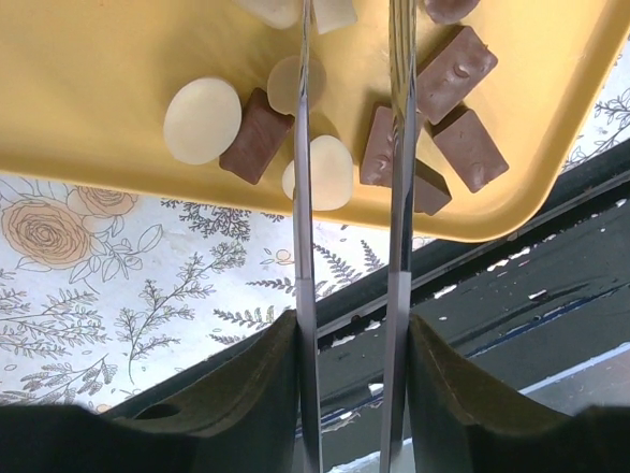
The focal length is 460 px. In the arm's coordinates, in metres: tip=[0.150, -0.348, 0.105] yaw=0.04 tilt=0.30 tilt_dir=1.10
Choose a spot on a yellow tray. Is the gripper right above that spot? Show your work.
Yellow tray: pixel (48, 112)
Spot straight below the gripper: (333, 208)
Error right in the image ≈ -0.115 m
Error up in the image ≈ 0.042 m
Image right, in the arm's axes = (cos(yaw), sin(yaw)) = (cos(0.04), sin(0.04)) = (0.999, 0.040)
Image up, in the arm's axes = (-sin(yaw), cos(yaw)) = (-0.040, 0.999)
Move = error right × image right + error up × image up = -0.115 × (0.999, 0.040) + 0.042 × (-0.040, 0.999) = (-0.117, 0.037) m
Goal = tip + move = (0.150, -0.348) + (-0.117, 0.037) = (0.033, -0.311) m
Distance to move = √((-0.117)² + 0.037²) = 0.123 m
Lined up (within 0.02 m)? 0.123 ≥ 0.02, so no
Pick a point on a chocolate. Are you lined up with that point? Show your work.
Chocolate: pixel (463, 63)
Spot straight below the gripper: (333, 208)
Error right in the image ≈ 0.054 m
Error up in the image ≈ 0.060 m
Image right, in the arm's axes = (cos(yaw), sin(yaw)) = (cos(0.04), sin(0.04)) = (0.999, 0.040)
Image up, in the arm's axes = (-sin(yaw), cos(yaw)) = (-0.040, 0.999)
Move = error right × image right + error up × image up = 0.054 × (0.999, 0.040) + 0.060 × (-0.040, 0.999) = (0.052, 0.062) m
Goal = tip + move = (0.150, -0.348) + (0.052, 0.062) = (0.202, -0.286) m
Distance to move = √(0.052² + 0.062²) = 0.081 m
Lined up (within 0.02 m)? 0.081 ≥ 0.02, so no
